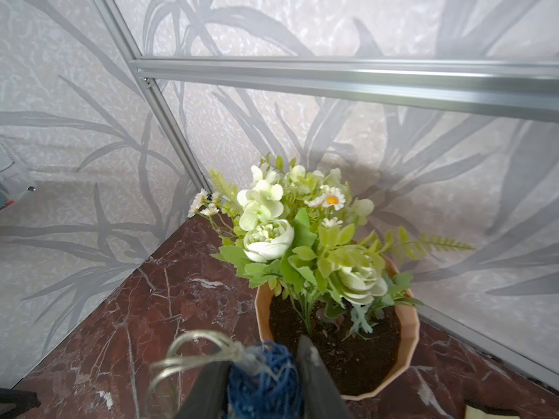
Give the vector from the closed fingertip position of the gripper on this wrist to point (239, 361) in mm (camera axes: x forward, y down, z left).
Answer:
(-13, -1, 7)

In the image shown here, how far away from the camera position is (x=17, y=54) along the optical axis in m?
0.389

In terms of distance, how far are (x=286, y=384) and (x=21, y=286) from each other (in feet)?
2.418

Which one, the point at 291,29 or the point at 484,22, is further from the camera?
the point at 291,29

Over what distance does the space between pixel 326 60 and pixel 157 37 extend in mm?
371

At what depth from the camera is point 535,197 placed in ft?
0.867

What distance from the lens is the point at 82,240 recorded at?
564mm

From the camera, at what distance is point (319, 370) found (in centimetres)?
7.5

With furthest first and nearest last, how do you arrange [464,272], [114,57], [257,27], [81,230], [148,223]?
[148,223], [81,230], [114,57], [464,272], [257,27]

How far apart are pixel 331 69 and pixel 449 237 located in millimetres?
274

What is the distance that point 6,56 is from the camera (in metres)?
0.379

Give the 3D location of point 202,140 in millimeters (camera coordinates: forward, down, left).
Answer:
(611, -171, 208)

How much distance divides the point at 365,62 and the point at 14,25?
1.929 feet

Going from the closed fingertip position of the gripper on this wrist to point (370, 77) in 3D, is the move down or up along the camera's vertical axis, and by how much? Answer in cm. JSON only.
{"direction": "up", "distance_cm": 17.8}

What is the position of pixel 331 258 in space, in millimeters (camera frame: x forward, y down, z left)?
(207, 39, -43)

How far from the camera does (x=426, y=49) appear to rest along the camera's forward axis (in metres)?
0.234

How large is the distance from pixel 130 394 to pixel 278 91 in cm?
59.3

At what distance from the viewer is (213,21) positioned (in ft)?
1.148

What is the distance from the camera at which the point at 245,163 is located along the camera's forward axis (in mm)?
558

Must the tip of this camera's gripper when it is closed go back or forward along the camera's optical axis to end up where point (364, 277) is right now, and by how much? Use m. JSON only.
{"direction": "forward", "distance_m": 0.128}

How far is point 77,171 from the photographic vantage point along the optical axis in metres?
0.512

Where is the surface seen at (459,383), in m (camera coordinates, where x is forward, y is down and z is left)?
(0.385, 0.251, -0.275)

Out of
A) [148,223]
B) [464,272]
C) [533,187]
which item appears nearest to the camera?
[533,187]

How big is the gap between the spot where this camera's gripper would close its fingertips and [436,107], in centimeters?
24.3

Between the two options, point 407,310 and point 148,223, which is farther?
point 148,223

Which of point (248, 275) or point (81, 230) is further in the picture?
point (81, 230)

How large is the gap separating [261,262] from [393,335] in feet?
0.707
